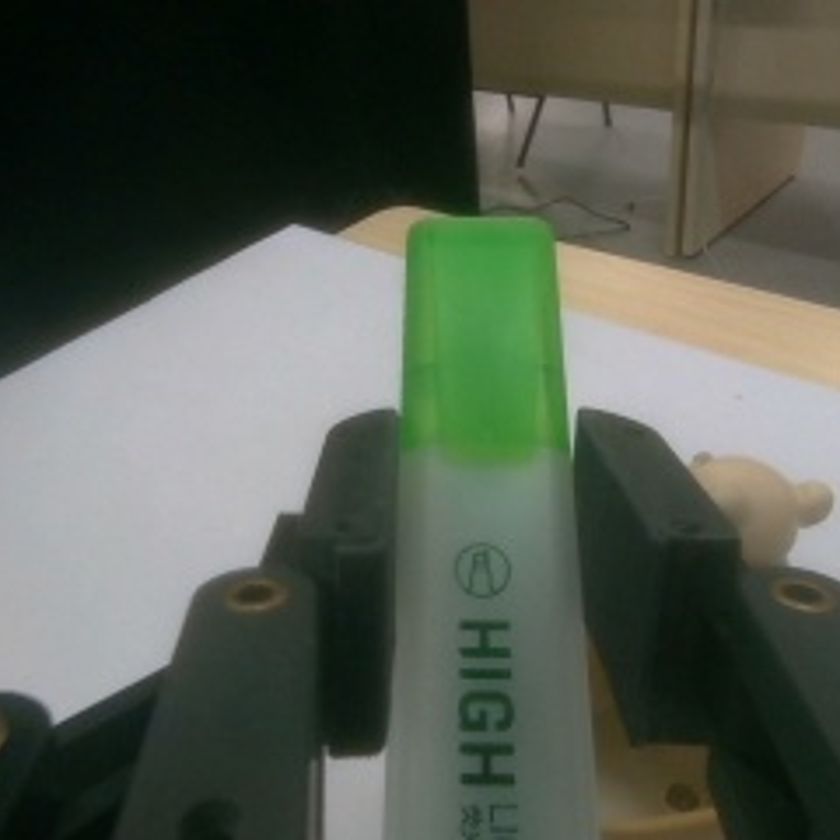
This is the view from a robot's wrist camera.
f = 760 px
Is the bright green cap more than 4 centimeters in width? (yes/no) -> No.
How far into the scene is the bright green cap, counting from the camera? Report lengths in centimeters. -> 8.8 centimeters.
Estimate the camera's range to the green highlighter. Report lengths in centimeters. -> 7.2 centimeters.
